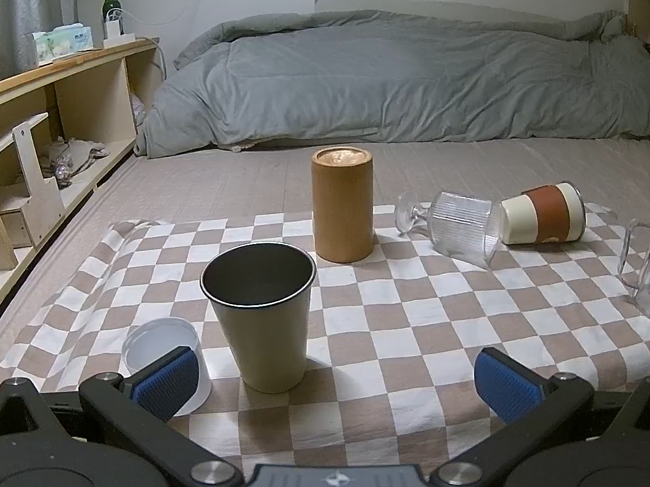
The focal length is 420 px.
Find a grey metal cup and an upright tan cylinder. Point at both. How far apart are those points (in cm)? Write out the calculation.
Grey metal cup: pixel (259, 312), depth ≈ 26.3 cm
Upright tan cylinder: pixel (342, 203), depth ≈ 44.7 cm
Offset in the image plane ≈ 10.6 cm
Depth offset = 44.7 - 26.3 = 18.4 cm
Distance = sqrt(offset in the image plane^2 + depth offset^2) = sqrt(10.6^2 + 18.4^2) = 21.2 cm
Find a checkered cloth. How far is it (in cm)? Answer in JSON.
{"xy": [394, 308], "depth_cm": 40.6}
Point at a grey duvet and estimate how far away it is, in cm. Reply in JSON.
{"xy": [422, 85], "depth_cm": 108.3}
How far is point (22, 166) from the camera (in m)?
0.530
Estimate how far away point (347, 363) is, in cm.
34.7
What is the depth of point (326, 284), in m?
0.443
